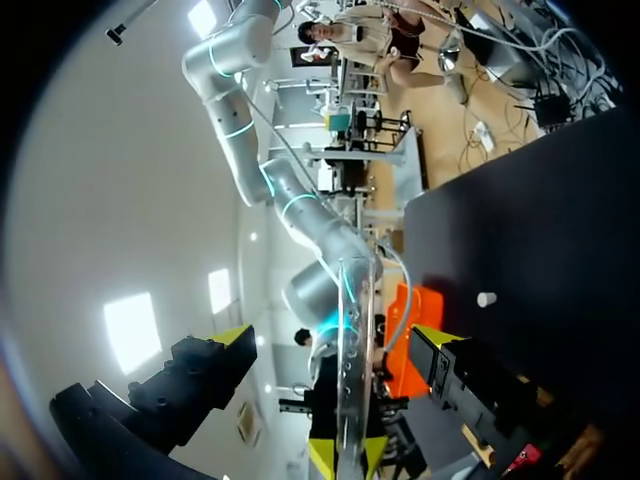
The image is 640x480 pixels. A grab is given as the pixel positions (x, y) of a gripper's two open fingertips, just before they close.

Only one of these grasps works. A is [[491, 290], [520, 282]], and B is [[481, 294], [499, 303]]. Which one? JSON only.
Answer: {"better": "B", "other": "finger_hits_object"}

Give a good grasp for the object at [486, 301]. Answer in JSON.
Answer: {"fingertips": [[489, 285], [491, 311]]}

